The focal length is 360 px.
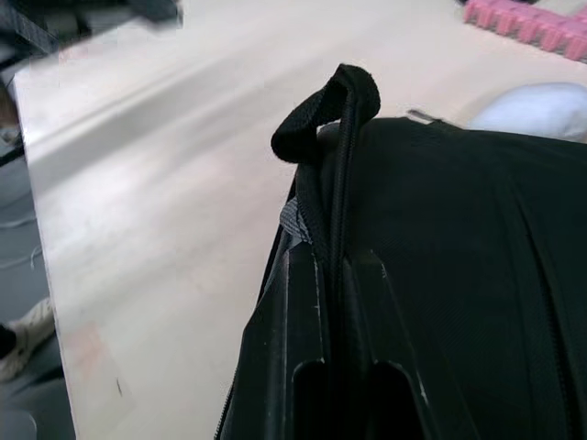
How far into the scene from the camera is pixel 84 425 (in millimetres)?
206

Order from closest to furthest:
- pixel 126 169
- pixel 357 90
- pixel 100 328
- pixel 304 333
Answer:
1. pixel 304 333
2. pixel 357 90
3. pixel 100 328
4. pixel 126 169

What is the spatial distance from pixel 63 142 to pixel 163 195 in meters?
0.163

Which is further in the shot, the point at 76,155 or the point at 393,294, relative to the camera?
the point at 76,155

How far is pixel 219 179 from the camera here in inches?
12.15

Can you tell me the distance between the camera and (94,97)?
1.383 ft

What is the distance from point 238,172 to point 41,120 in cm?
27.3

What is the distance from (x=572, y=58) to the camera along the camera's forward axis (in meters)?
0.337

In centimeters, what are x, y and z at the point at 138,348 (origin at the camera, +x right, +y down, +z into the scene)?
(-9.9, 8.2, 22.9)

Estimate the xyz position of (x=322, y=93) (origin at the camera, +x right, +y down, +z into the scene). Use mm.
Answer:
(8, -35, 98)

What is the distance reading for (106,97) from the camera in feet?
1.369

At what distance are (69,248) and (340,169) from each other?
27.9cm

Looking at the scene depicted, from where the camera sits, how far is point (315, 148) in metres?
0.107

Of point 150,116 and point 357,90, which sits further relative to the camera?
point 150,116

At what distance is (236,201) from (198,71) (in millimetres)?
213

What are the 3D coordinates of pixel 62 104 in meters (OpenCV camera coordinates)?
(-0.274, -0.139, 0.424)

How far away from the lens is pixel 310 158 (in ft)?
0.353

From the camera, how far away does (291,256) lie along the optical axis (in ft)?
0.259

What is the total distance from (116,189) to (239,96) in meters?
0.153

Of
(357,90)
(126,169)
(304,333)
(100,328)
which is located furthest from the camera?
(126,169)

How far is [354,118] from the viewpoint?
91mm

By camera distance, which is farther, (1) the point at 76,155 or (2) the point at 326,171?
(1) the point at 76,155

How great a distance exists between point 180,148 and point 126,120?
0.302 feet
